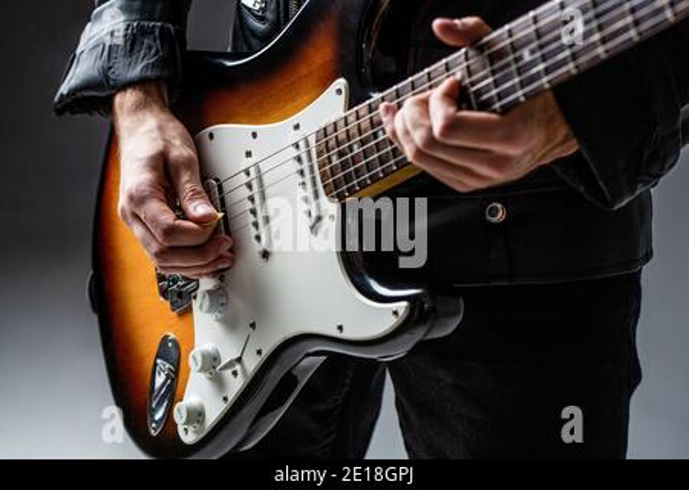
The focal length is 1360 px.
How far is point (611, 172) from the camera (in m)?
0.86
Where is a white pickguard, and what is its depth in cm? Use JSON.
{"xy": [284, 273], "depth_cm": 101.9}
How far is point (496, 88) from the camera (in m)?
0.83
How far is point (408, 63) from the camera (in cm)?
95.4
